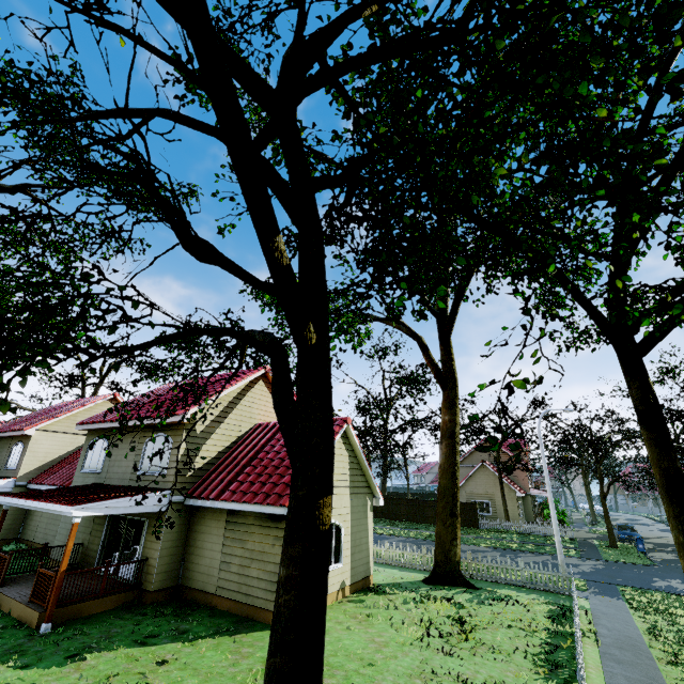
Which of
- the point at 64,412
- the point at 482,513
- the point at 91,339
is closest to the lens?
the point at 91,339

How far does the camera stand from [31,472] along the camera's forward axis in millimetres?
21016

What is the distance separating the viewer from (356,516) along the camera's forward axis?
1455 centimetres

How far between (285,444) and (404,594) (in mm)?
13872

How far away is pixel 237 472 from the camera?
13.6 m

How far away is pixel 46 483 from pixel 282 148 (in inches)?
958

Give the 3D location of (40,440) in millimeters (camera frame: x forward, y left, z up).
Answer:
(21609, 19077, -6246)

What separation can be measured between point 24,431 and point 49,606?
16050mm

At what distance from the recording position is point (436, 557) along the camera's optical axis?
15672 mm

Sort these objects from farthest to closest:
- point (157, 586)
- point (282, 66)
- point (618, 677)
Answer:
point (157, 586) → point (618, 677) → point (282, 66)

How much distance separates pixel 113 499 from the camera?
11.3m

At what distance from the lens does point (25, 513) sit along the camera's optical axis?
806 inches

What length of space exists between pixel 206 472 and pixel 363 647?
8.60m

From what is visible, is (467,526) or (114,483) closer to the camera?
(114,483)

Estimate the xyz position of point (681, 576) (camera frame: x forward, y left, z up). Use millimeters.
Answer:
(18875, -18728, -12947)

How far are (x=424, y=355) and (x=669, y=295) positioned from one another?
589 inches

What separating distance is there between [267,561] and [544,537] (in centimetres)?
2985

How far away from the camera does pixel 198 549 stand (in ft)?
41.9

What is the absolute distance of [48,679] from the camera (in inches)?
289

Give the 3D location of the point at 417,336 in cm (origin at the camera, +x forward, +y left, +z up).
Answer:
(2036, -449, 35)

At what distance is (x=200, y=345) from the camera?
9.09 m

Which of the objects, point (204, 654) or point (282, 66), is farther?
point (204, 654)

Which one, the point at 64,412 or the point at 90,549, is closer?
the point at 90,549
